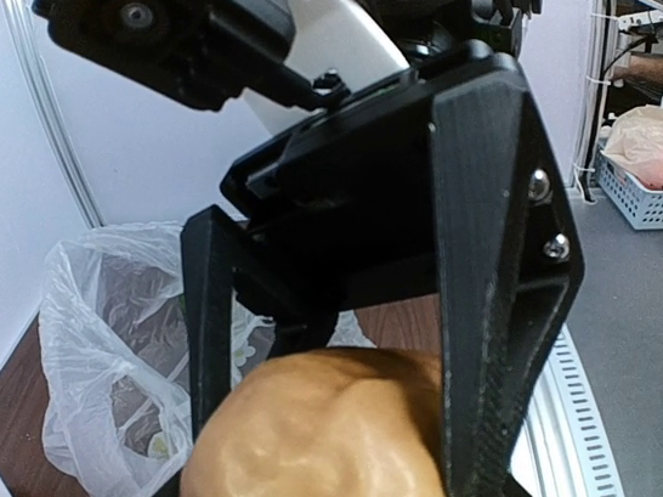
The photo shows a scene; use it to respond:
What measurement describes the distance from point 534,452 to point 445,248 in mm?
368

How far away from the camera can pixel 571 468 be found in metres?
0.303

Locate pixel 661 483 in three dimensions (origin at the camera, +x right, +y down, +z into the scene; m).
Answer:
(0.320, 0.224, 0.260)

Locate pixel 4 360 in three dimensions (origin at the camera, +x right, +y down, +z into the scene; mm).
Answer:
(-547, 180, 515)

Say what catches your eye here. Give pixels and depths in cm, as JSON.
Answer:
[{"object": "brown fruit", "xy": [328, 458], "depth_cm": 5.8}]

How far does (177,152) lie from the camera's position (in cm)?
72.0

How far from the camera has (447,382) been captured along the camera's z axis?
0.061 metres

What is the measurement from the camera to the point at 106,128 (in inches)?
27.37

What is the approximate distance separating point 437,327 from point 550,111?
0.449 m

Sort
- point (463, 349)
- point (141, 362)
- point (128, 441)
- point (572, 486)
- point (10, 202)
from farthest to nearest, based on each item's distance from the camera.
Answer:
point (10, 202)
point (572, 486)
point (141, 362)
point (128, 441)
point (463, 349)

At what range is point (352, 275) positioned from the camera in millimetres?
142

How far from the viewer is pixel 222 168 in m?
0.735

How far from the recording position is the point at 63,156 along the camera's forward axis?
0.712m

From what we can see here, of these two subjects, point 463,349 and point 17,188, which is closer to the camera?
point 463,349

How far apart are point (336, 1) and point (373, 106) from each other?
3.2cm

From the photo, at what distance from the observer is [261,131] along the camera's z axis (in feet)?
2.256

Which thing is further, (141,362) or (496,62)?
(141,362)

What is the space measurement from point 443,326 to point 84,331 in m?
0.205
